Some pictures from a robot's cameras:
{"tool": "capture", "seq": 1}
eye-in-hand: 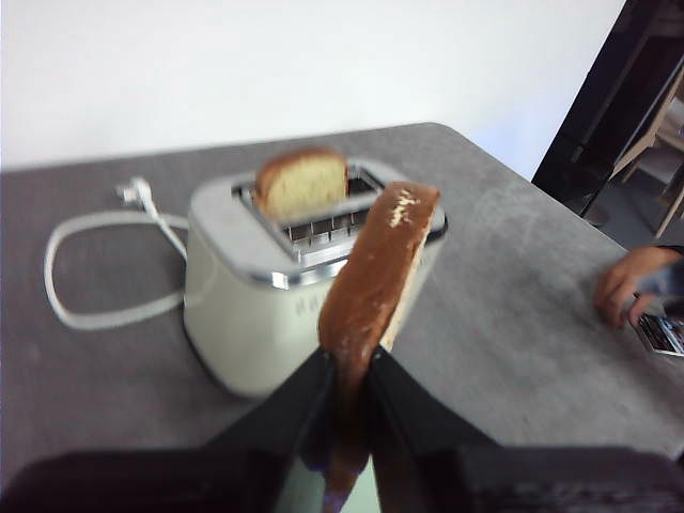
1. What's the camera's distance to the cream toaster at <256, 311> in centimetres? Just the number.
40.1
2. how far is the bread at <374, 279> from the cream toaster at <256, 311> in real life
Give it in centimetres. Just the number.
29.9
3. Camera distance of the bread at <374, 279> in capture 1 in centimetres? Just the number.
11.7
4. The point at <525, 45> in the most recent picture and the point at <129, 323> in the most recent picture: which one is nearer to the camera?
point at <129, 323> in the most recent picture
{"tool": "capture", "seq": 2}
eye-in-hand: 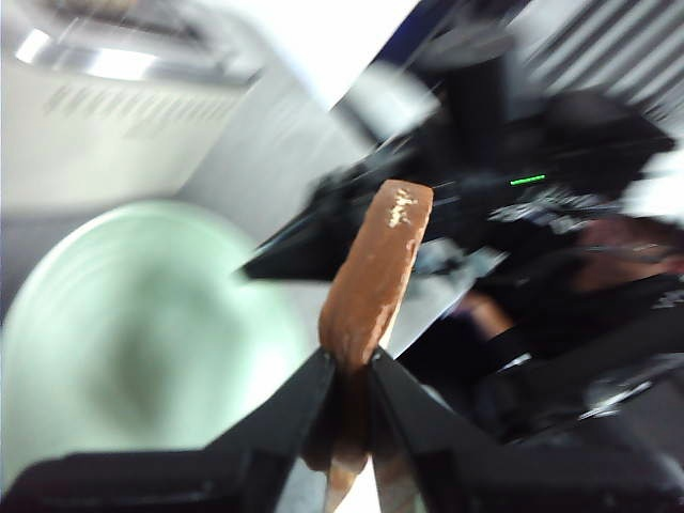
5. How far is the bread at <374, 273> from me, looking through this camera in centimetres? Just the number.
11.7
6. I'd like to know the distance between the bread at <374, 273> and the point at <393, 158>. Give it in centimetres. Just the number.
18.9
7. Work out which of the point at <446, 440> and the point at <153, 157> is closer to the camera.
point at <446, 440>
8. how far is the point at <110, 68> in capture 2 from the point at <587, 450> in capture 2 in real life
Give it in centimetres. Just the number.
34.3
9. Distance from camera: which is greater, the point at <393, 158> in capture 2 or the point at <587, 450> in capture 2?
point at <393, 158> in capture 2
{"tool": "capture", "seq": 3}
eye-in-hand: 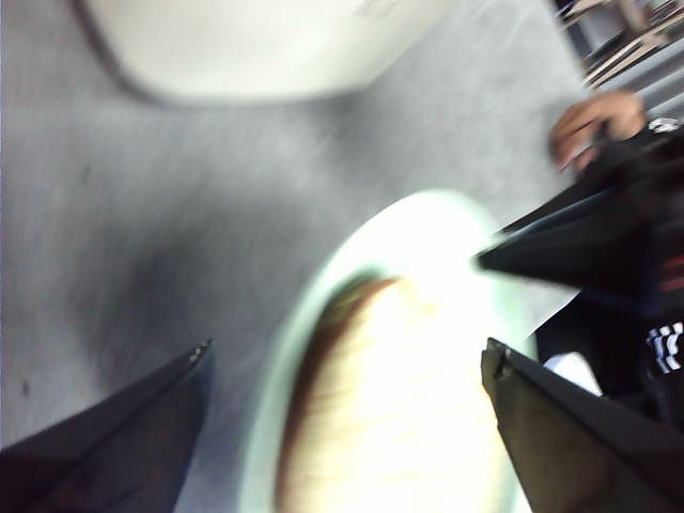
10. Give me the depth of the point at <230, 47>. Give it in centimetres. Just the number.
28.5
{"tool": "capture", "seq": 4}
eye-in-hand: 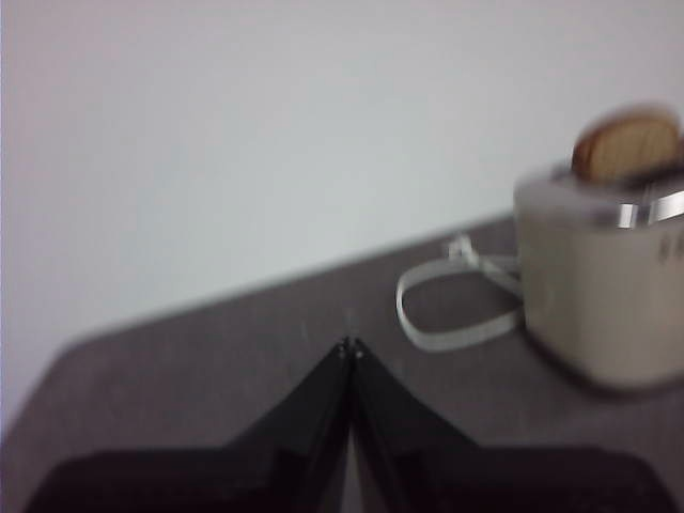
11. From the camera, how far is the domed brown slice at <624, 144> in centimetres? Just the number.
43.4
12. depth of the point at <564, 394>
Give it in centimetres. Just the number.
44.3
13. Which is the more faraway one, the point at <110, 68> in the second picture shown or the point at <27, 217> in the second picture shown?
point at <27, 217> in the second picture shown
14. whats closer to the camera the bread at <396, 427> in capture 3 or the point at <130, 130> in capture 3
bread at <396, 427> in capture 3
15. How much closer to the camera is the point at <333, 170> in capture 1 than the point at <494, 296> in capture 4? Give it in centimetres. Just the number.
14.4
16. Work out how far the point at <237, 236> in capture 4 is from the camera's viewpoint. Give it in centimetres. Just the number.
79.7
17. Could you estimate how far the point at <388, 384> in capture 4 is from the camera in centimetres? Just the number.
10.3
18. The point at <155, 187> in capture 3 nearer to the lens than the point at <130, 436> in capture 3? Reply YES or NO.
NO
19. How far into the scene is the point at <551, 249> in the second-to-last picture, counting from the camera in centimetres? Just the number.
21.0
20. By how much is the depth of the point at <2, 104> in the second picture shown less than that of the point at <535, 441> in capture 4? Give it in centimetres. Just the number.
10.4
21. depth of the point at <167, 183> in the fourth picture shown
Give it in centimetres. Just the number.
74.3
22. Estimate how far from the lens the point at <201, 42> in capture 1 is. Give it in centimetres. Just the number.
73.7
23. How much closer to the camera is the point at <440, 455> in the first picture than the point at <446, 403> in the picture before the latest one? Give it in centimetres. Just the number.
11.2
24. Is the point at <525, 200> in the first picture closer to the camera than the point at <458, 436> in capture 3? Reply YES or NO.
NO
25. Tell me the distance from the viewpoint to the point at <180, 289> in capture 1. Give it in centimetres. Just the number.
59.2
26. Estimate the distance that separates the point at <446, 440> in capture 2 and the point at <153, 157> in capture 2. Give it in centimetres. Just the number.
40.9
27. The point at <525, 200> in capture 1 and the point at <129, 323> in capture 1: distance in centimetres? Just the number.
77.5
